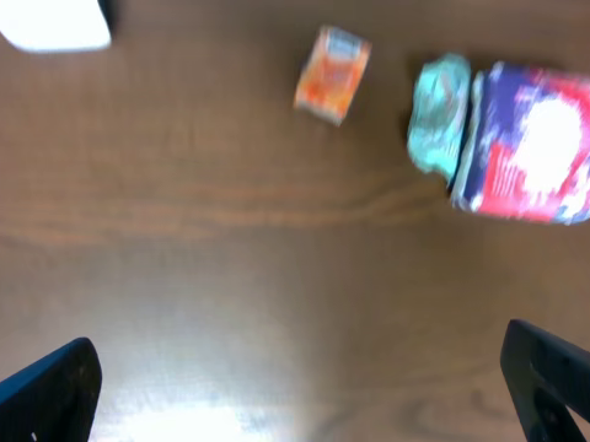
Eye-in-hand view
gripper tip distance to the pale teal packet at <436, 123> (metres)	0.340
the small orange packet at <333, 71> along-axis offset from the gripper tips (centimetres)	32.7
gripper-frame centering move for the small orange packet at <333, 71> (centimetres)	right by 3.9; up by 4.2
